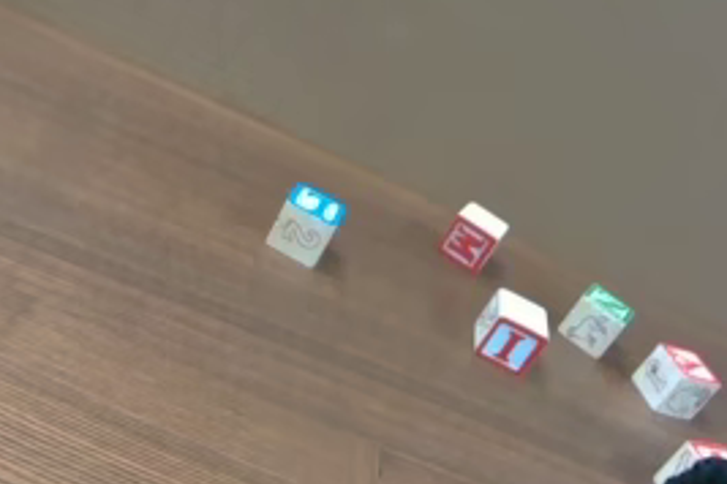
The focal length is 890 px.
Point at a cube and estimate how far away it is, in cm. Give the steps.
Location: (673, 379)
Edges: (652, 409), (696, 357)
Size in pixels = √((696 - 652)² + (409 - 357)²) = 68 px
Real size ≈ 3.9 cm
Depth = focal length · real size / size in pixels = 890 · 3.9 / 68 = 51.0 cm
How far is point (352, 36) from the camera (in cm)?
59.4
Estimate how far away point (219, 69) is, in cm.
61.7
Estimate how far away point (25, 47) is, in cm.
57.0
